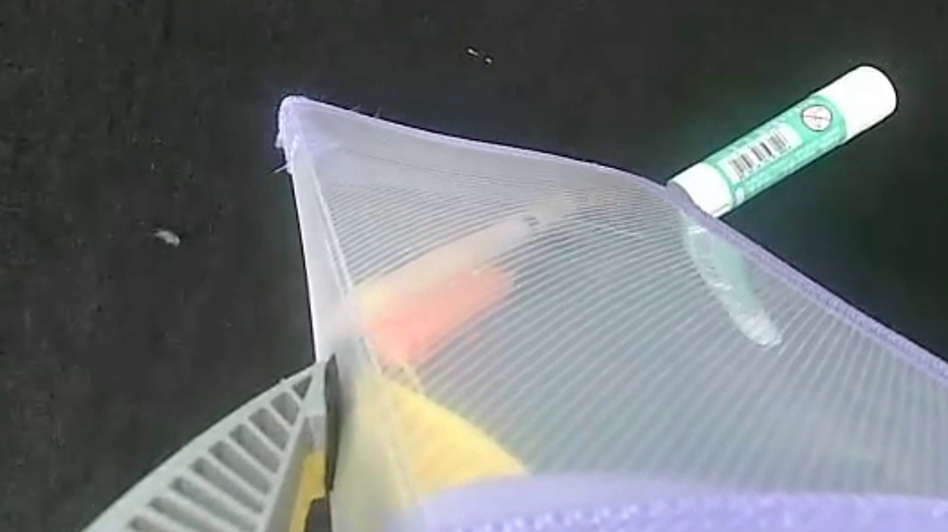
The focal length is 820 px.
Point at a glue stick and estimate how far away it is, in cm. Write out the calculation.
Position in the image: (786, 136)
Edges: (694, 199), (889, 81)
Size in pixels = √((889 - 694)² + (199 - 81)²) = 228 px
Real size ≈ 8.4 cm
Distance = focal length · real size / size in pixels = 820 · 8.4 / 228 = 30.2 cm
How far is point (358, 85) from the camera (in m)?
0.28
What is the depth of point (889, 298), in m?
0.30
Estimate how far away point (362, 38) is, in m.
0.28
